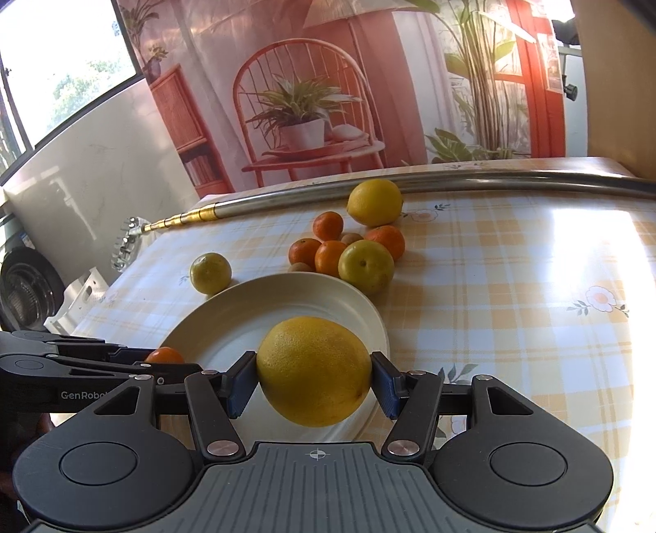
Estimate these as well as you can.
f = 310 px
From this photo, how wide is the big lemon @ (313, 365)?
A: 30 millimetres B: 124 millimetres C: 48 millimetres D: 77 millimetres
C
narrower than 70 millimetres, the pale round fruit @ (365, 267)?
A: No B: Yes
B
For this photo, is the small yellow fruit @ (210, 272) or the pale round fruit @ (365, 267) closer to the camera?
A: the small yellow fruit B: the pale round fruit
B
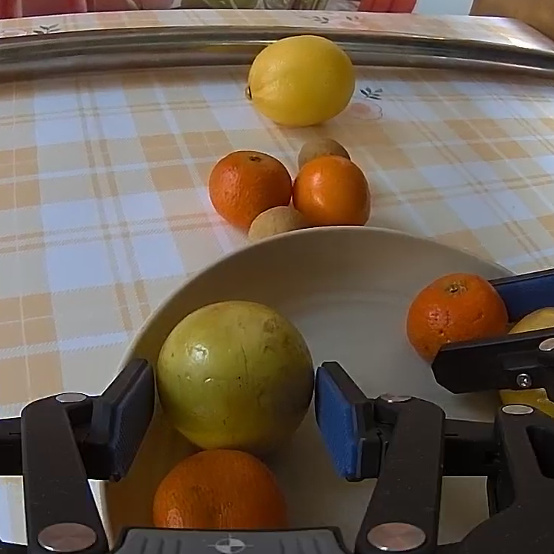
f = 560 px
From this photo, how wide is the lemon @ (301, 80)?
A: 61 millimetres B: 39 millimetres
A
For this photo, is the cream plate or the orange @ (214, 488) closer to the camera?
A: the orange B: the cream plate
A
